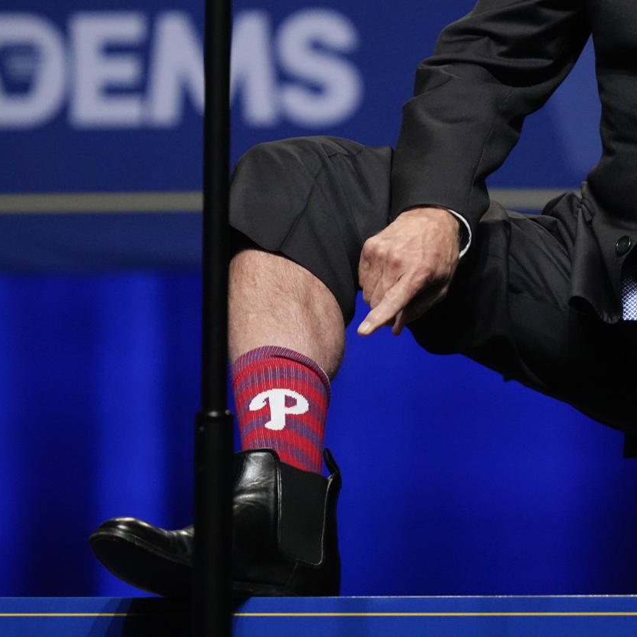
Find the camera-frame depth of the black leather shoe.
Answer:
1.86 m.
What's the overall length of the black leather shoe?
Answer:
0.27 m.
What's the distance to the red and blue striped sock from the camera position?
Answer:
2.02 m.
